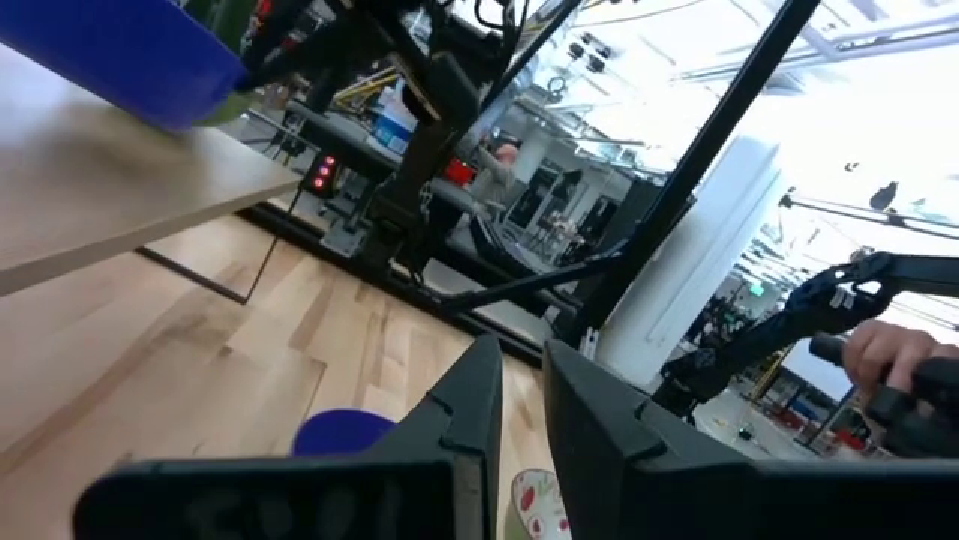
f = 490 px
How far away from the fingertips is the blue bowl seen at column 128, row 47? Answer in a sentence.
The blue bowl seen at column 128, row 47 sits 0.226 meters from the gripper's fingertips.

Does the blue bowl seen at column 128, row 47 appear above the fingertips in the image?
Yes.

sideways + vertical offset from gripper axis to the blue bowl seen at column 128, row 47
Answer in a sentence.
The in-plane displacement from the gripper axis to the blue bowl seen at column 128, row 47 amounts to 0.165 meters left and 0.077 meters up.

